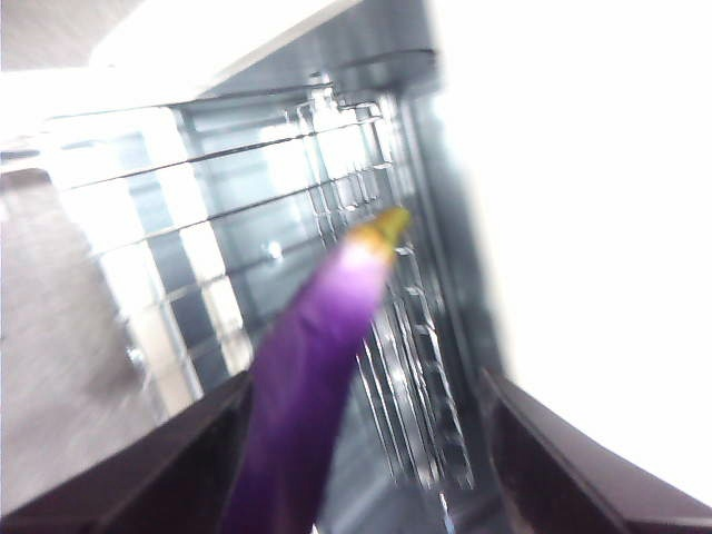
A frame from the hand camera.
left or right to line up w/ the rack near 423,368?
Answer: Easy: right.
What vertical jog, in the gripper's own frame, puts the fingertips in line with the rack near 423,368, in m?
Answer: In gripper coordinates, the vertical correction needed to align with the rack near 423,368 is 0.108 m down.
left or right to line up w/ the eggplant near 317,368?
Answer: Easy: left.
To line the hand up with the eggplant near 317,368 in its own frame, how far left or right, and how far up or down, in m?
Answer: You'd move 0.018 m to the left and 0.027 m down.
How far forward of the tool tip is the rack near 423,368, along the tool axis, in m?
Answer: 0.175 m ahead.
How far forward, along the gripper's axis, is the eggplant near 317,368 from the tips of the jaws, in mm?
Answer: It's 50 mm.
